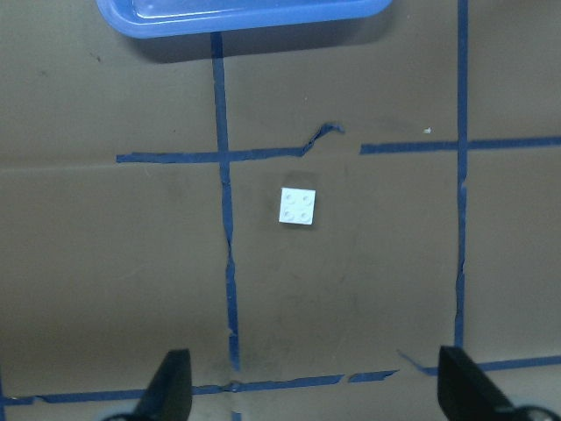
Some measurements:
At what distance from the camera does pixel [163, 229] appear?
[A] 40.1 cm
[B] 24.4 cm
[A]
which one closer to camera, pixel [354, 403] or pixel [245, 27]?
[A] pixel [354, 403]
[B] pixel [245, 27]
[B]
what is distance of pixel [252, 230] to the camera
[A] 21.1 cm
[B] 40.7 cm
[B]
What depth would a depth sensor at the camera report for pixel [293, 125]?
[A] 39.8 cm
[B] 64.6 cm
[A]
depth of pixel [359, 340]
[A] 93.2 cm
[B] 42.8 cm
[B]
